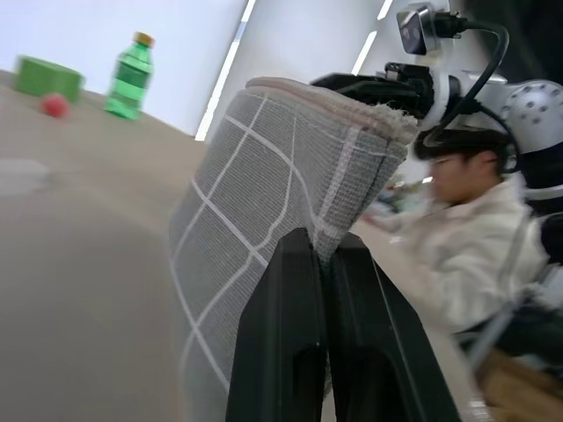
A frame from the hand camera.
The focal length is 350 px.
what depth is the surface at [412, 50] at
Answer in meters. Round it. 0.33 meters
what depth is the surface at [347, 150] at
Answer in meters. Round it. 0.08 meters
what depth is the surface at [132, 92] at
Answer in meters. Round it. 0.67 meters
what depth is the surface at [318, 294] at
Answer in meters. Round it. 0.07 meters
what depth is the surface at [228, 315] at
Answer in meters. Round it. 0.12 meters
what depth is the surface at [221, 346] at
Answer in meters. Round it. 0.12 meters
